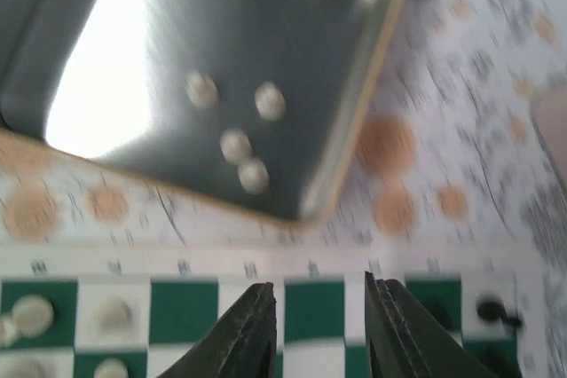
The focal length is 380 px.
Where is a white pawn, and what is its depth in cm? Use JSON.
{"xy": [30, 311], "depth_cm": 19.2}
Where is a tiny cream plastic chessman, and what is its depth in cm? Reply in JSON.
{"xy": [234, 140], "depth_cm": 21.5}
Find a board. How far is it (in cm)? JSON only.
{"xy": [179, 285], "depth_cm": 21.0}
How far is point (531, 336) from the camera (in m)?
0.240
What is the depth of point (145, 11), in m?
0.215
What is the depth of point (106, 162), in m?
0.206
